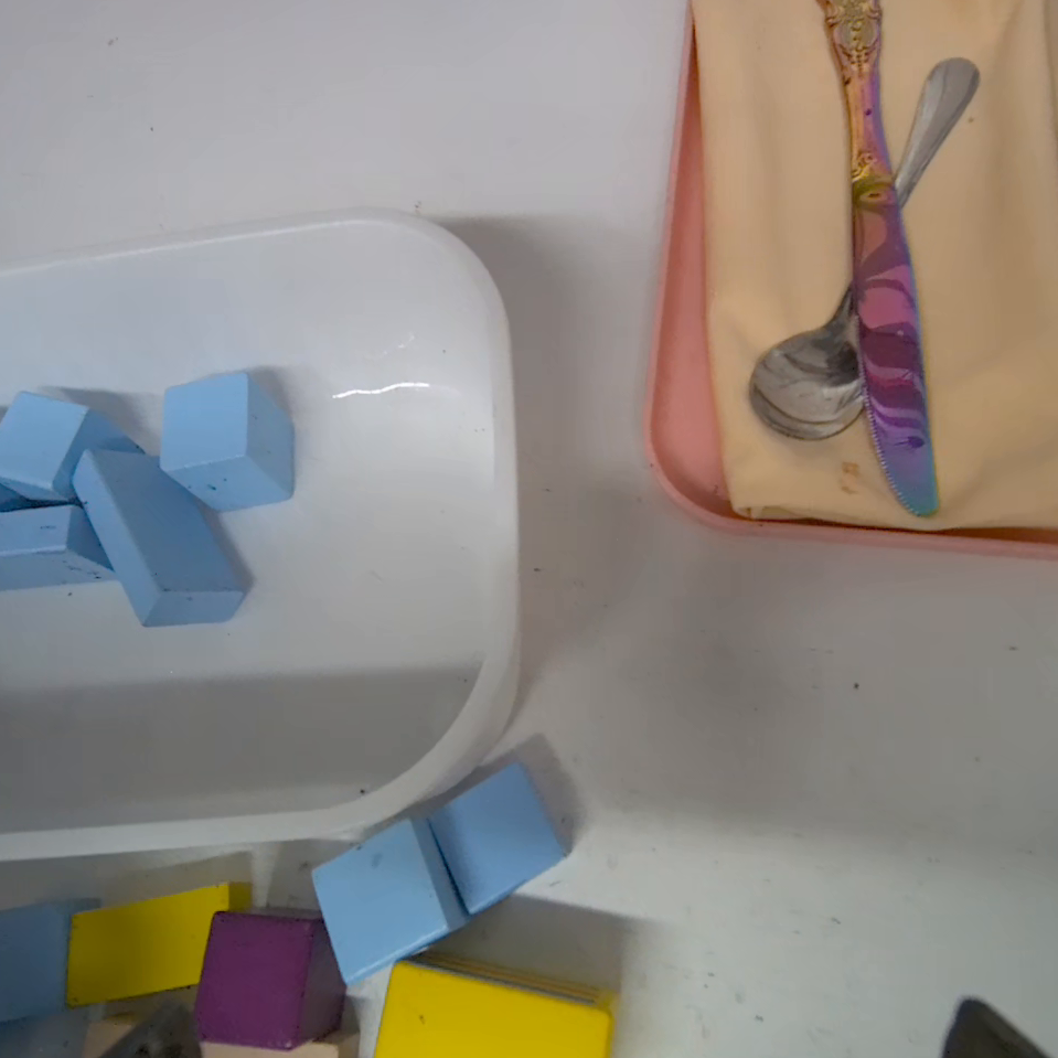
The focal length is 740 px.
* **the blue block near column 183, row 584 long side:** 0.063 metres
